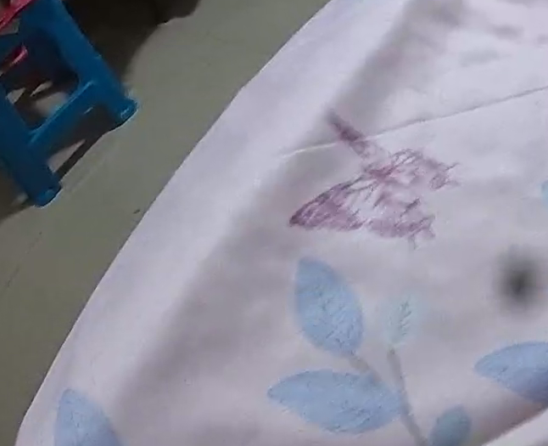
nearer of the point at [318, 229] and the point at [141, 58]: The point at [318, 229]
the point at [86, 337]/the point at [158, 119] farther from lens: The point at [158, 119]
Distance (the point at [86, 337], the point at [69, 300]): 99 cm
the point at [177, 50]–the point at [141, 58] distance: 12 cm
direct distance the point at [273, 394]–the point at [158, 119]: 126 cm
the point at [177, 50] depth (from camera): 150 cm
